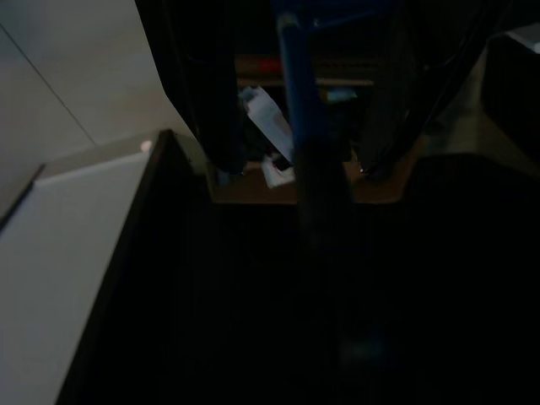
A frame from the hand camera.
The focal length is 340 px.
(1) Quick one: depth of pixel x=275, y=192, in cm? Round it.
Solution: 80 cm
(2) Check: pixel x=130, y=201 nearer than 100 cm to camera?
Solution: yep
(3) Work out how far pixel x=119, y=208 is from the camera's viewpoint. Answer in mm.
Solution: 703 mm
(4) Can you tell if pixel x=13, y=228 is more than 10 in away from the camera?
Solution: yep
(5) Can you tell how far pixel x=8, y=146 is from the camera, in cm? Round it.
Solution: 89 cm
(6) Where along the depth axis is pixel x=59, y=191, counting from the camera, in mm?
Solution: 822 mm
